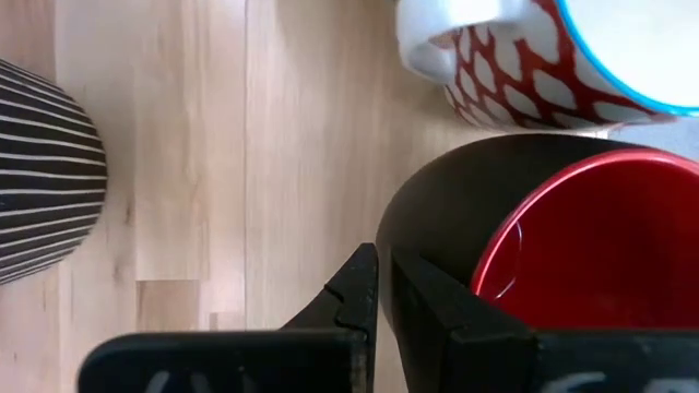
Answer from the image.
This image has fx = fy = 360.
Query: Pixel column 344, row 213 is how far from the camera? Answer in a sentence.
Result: It's roughly 18.9 centimetres from the lens.
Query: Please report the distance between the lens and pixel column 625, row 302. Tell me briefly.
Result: Maybe 13.1 centimetres.
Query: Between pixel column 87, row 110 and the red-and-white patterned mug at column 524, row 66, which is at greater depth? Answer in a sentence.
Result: Pixel column 87, row 110 is deeper.
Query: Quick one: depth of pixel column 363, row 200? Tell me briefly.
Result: 19.0 centimetres from the camera.
